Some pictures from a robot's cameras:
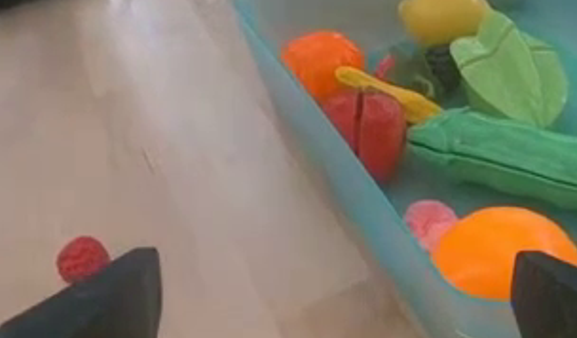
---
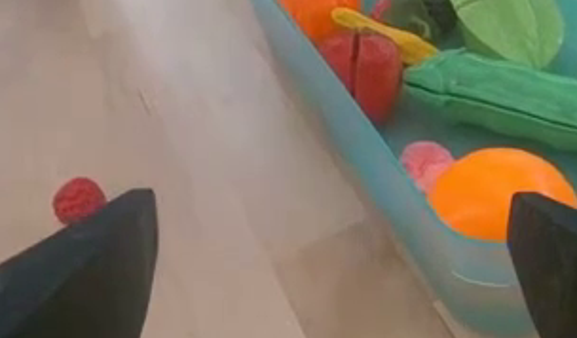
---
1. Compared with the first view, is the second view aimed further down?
yes
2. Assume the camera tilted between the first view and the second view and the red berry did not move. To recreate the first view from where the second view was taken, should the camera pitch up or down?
up
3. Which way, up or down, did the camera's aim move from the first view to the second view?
down
